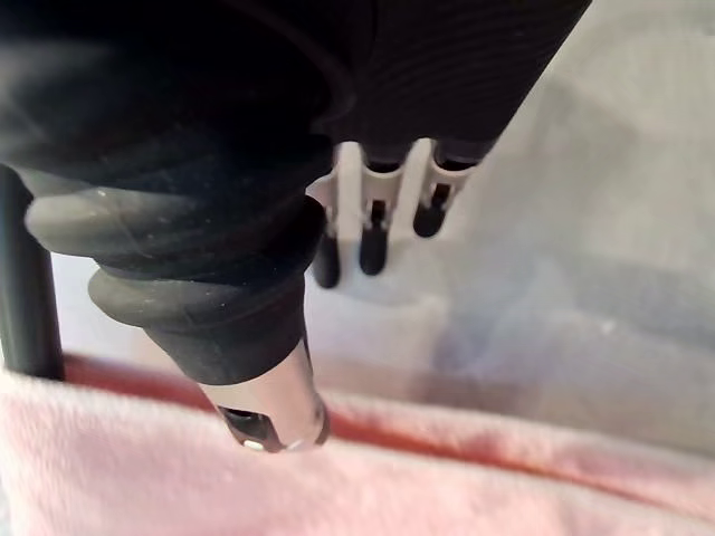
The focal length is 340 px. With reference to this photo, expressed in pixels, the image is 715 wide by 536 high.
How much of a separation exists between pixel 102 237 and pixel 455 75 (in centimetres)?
6.8

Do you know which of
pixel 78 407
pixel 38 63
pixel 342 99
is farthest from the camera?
pixel 78 407

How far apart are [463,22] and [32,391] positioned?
0.571 feet

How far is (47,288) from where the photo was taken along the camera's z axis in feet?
0.41

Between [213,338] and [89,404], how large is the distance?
0.331 ft

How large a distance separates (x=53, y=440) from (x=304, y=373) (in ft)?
0.34

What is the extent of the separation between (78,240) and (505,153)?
0.565ft

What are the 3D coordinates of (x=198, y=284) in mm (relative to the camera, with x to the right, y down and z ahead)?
(-28, 1, 63)

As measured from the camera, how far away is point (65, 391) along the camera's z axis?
0.13 metres

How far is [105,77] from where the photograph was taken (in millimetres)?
40

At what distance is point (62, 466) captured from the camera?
129 millimetres

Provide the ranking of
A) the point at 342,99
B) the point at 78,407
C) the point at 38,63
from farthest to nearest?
the point at 78,407, the point at 342,99, the point at 38,63

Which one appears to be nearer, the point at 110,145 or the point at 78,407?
the point at 110,145

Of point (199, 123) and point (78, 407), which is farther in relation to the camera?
point (78, 407)

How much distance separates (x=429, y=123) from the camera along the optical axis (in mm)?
77

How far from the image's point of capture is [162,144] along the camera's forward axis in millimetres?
46

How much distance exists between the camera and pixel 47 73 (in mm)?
38

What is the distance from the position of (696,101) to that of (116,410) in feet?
0.97

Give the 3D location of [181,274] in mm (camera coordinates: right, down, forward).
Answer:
(-31, -1, 62)

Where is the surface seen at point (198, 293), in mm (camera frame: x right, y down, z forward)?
(-28, 2, 63)

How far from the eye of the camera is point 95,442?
0.13m

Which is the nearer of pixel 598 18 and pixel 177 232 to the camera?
pixel 177 232

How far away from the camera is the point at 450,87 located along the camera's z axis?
0.07m
